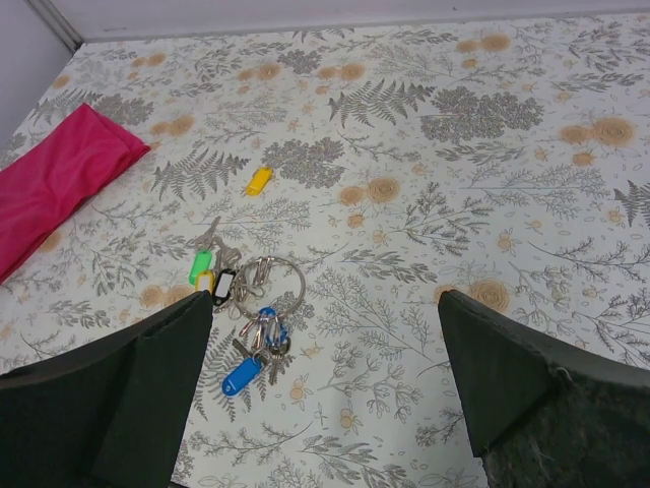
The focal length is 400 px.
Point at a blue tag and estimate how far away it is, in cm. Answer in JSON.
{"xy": [245, 373], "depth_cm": 42.3}
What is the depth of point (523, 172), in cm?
47.1
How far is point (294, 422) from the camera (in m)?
0.392
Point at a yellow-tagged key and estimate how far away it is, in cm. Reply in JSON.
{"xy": [262, 175], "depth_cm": 55.0}
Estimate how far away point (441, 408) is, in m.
0.370
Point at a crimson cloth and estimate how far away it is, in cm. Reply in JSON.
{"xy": [88, 149], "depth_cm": 64.0}
